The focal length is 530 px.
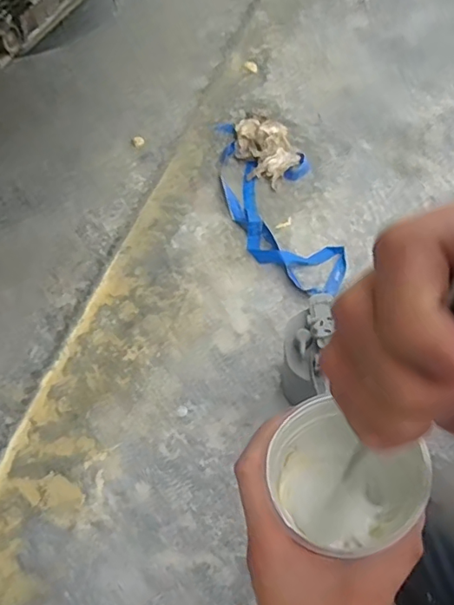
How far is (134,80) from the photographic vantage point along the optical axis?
4.033 feet

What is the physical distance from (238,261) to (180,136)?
32.8 cm

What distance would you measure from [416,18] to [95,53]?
2.535ft

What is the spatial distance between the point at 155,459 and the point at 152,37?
981 mm

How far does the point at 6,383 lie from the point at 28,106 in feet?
2.10

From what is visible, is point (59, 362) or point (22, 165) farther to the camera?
point (22, 165)

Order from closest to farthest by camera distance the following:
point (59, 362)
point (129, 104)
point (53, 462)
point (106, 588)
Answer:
point (106, 588), point (53, 462), point (59, 362), point (129, 104)

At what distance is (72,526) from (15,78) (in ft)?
3.14

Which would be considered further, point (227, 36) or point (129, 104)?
point (227, 36)

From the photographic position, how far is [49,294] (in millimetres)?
934

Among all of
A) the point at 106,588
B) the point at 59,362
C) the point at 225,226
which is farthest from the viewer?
the point at 225,226

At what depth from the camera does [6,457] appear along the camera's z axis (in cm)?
79.3

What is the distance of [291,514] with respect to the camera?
0.908 feet

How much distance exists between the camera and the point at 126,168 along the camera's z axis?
107.6cm

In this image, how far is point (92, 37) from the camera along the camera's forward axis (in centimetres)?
130.8

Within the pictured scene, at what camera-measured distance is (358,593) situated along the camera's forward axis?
0.23 meters

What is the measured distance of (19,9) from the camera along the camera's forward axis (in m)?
0.58

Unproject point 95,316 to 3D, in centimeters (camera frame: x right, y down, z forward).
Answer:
(-22.1, 2.6, 91.7)

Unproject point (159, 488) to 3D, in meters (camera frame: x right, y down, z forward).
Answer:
(-0.098, 0.270, 0.759)

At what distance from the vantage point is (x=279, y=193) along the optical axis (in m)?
1.05

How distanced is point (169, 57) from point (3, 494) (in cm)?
97.9

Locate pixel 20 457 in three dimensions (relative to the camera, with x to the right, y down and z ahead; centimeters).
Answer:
(-30.4, 23.1, 79.4)
